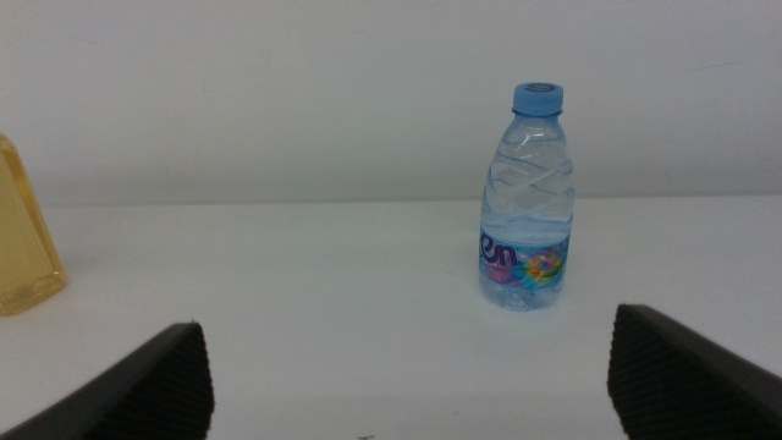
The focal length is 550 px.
<question>The blue cap: lateral and vertical shift needed to align the TCP? No need to be exact. Reply in plain English.</question>
<answer>Shift 0.09 metres to the right and 0.03 metres up.</answer>
<question>How far forward must the end effector still travel before its fingertips draw even with the blue cap? No need to be exact. Reply in plain English.</question>
<answer>0.26 metres ahead.</answer>
<question>How far would my fingertips travel in a straight line to get to the yellow bottle? No need to be exact. Reply in plain English.</question>
<answer>My estimate: 0.45 metres.</answer>
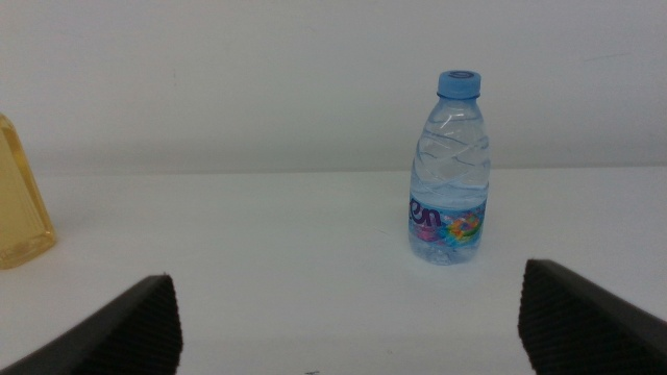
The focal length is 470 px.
<question>The blue cap: lateral and vertical shift needed to align the TCP? No need to be exact. Reply in plain English.</question>
<answer>Shift 0.09 metres to the right and 0.02 metres up.</answer>
<question>How far forward must the end effector still travel before its fingertips draw even with the yellow bottle? No need to be exact. Reply in plain English.</question>
<answer>0.31 metres ahead.</answer>
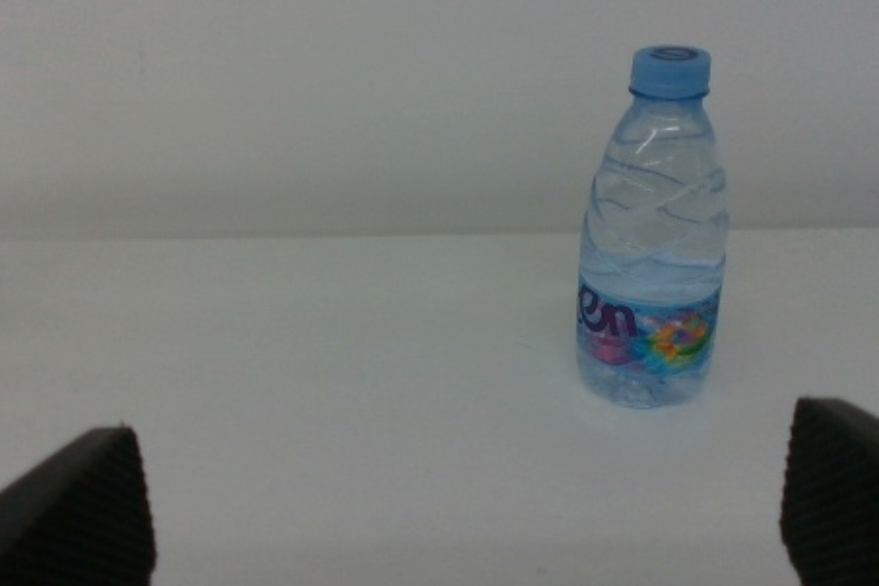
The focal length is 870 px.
<question>The blue cap: lateral and vertical shift needed to align the TCP? No need to be exact. Reply in plain English.</question>
<answer>Shift 0.09 metres to the right and 0.03 metres up.</answer>
<question>How far forward must the end effector still travel before its fingertips draw even with the blue cap? No need to be exact. Reply in plain English.</question>
<answer>0.26 metres ahead.</answer>
